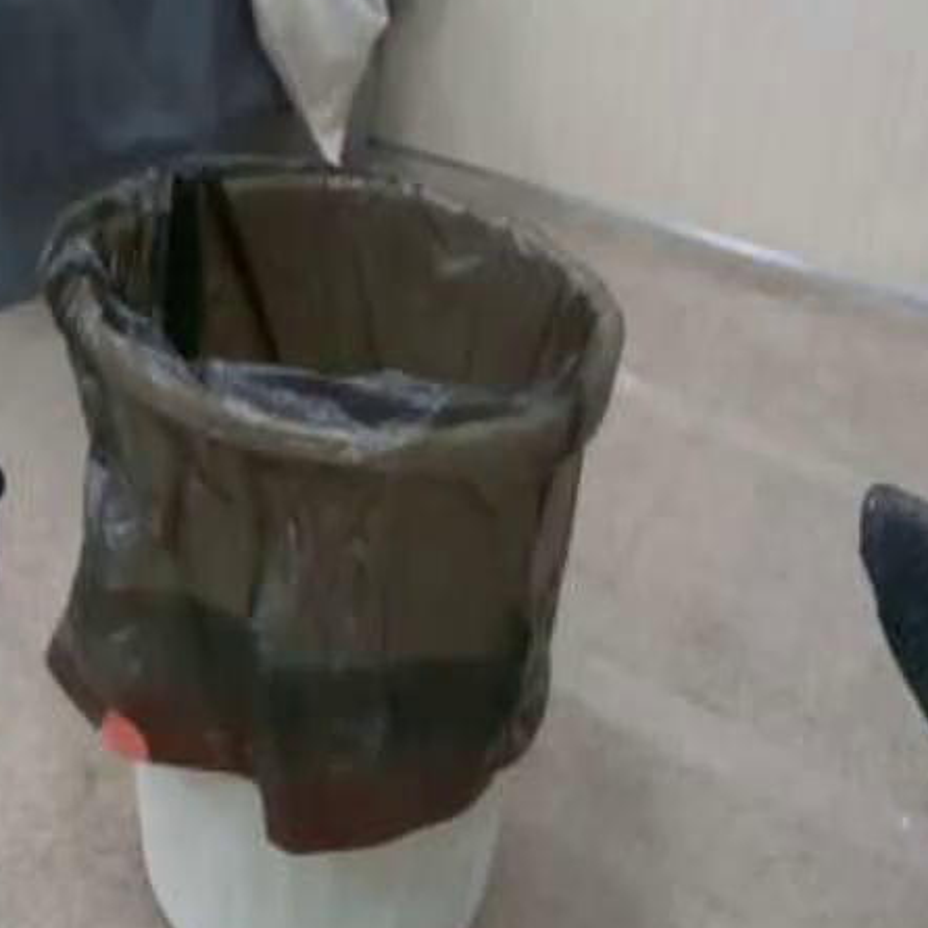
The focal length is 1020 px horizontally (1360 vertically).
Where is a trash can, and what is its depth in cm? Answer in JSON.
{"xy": [328, 574], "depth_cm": 36.9}
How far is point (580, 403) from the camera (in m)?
0.387
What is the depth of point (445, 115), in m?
1.541
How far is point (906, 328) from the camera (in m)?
1.253
